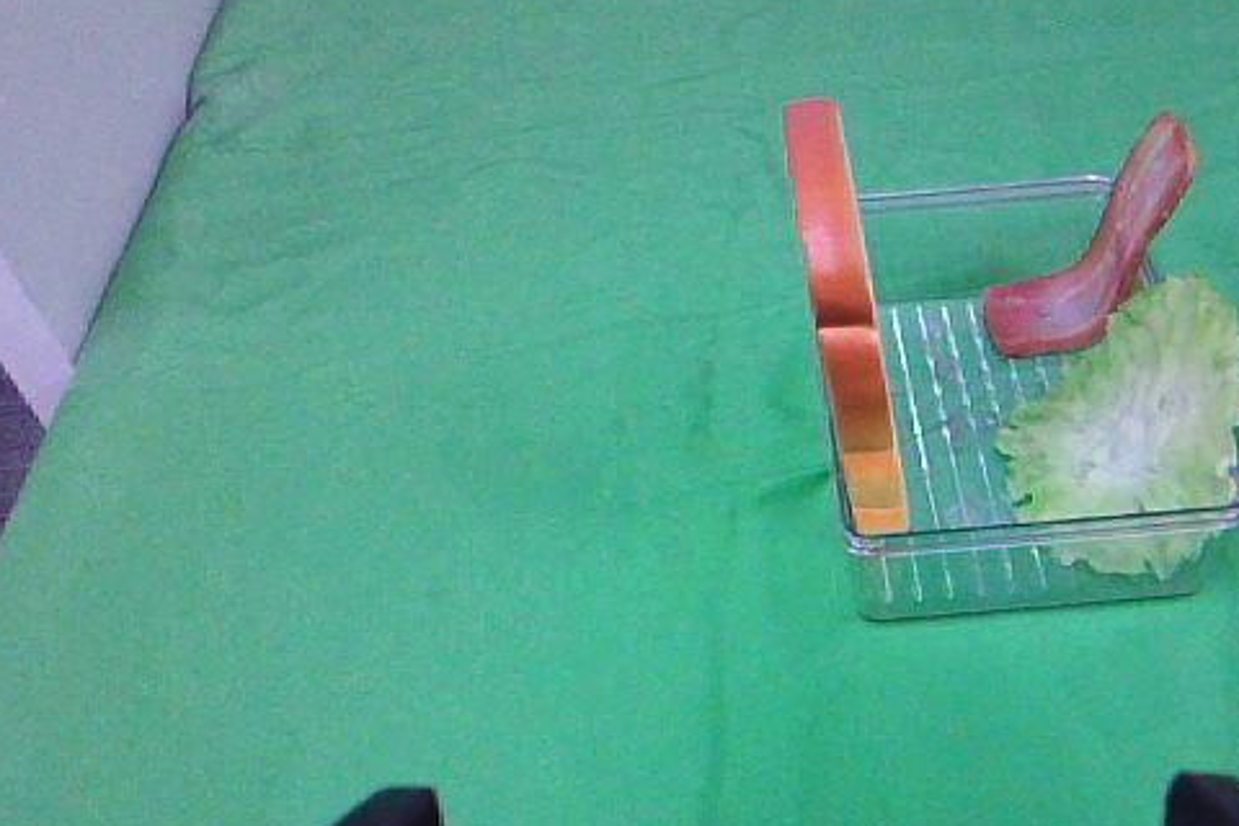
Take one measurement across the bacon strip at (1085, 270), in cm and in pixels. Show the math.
Real size ≈ 10.6 cm
Edge pixels: (1005, 355), (1196, 155)
Apparent size = √((1196 − 1005)² + (355 − 155)²) = 277 px
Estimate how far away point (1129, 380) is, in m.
0.483
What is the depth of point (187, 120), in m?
0.681
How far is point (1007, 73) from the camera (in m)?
0.680
